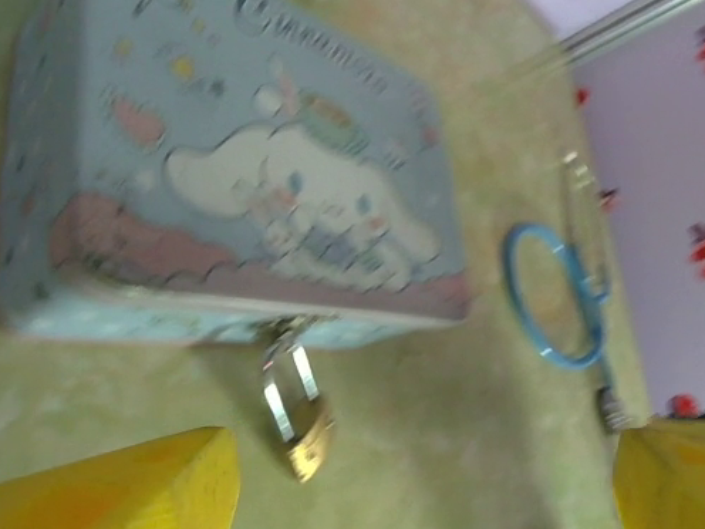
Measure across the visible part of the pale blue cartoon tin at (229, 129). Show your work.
Physical size ≈ 17.8 cm
Opposite edges: (11, 118), (439, 140)
Size in pixels = √((439 − 11)² + (140 − 118)²) = 429 px
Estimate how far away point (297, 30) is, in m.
0.225
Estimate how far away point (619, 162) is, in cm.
80.2
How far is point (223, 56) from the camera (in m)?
0.190
